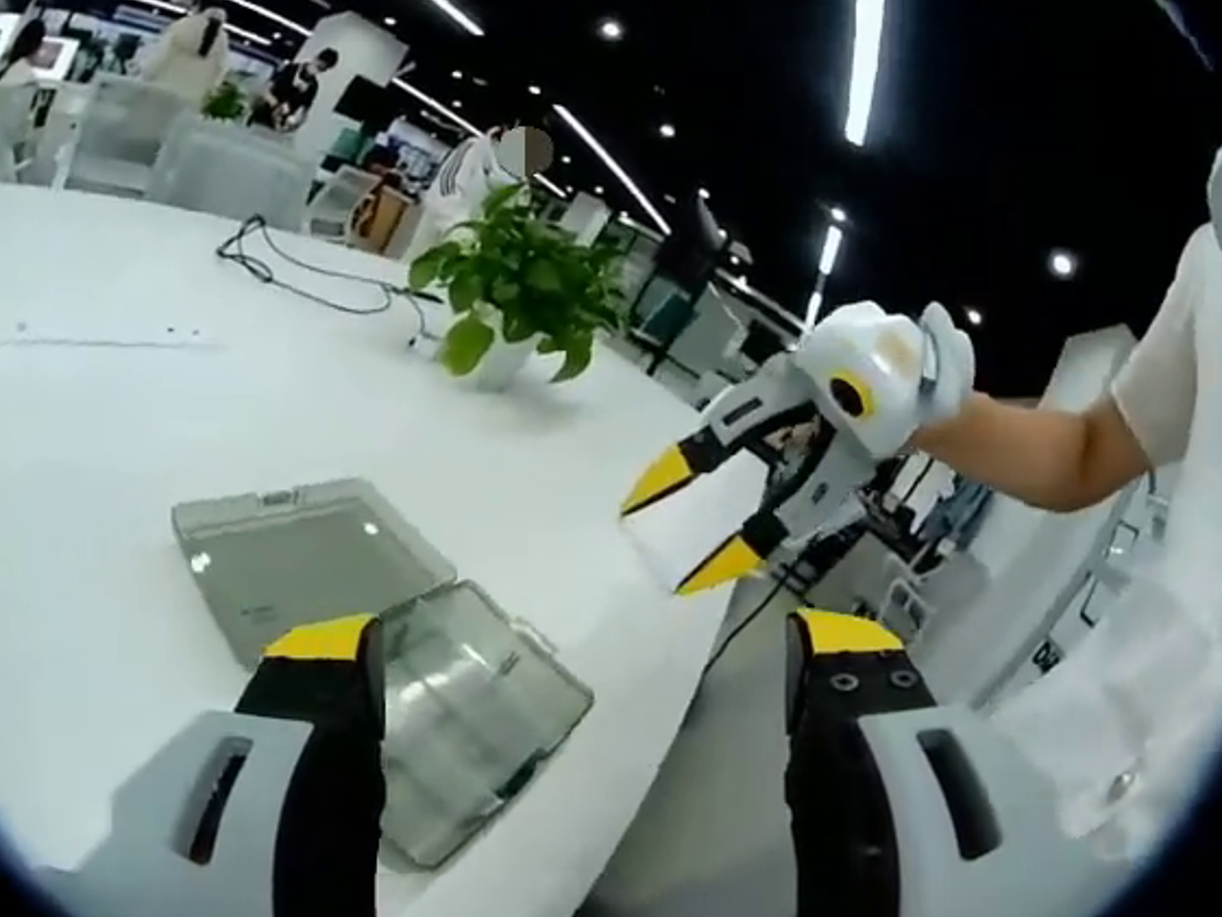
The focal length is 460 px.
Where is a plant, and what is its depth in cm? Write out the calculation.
Pixel: (510, 266)
Endpoints: (444, 363), (579, 246)
Span in the image = sqrt((579 - 444)**2 + (363 - 246)**2) = 179 px
Physical span ~ 26.7 cm
Distance = focal length * physical span / span in the image = 460 * 26.7 / 179 = 68.6 cm
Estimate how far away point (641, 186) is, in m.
5.166
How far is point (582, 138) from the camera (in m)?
4.810
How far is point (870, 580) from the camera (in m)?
2.133
